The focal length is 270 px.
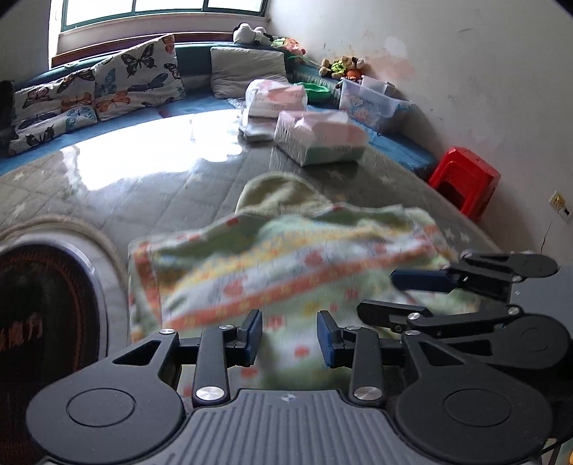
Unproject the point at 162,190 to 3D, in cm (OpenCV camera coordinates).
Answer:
(-14.0, -4.9, 28.3)

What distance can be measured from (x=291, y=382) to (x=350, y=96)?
69.85 inches

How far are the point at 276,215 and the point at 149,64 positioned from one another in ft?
5.58

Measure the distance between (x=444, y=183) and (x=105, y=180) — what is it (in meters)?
1.42

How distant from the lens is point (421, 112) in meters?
1.46

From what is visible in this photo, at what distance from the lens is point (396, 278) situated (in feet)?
0.67

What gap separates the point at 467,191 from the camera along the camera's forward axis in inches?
44.04

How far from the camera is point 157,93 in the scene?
138.8 cm

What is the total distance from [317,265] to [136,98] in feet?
5.47

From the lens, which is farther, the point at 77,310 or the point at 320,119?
the point at 320,119

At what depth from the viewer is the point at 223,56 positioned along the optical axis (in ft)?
5.18

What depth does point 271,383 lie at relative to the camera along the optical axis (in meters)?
0.14

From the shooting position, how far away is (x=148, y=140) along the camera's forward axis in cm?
36.8

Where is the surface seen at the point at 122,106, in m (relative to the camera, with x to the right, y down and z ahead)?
(-0.957, -0.757, 1.251)

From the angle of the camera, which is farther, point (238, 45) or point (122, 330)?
point (238, 45)

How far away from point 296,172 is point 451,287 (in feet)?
0.81

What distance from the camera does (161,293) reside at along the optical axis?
172 mm

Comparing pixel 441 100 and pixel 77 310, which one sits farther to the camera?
pixel 441 100

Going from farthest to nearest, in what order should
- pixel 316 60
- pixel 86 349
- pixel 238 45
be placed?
pixel 316 60 → pixel 238 45 → pixel 86 349

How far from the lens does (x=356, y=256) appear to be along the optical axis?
218mm

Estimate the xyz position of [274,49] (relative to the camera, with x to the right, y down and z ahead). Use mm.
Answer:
(-99, -1497, 1830)

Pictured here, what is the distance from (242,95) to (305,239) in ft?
5.69

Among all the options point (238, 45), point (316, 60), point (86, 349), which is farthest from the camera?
point (316, 60)
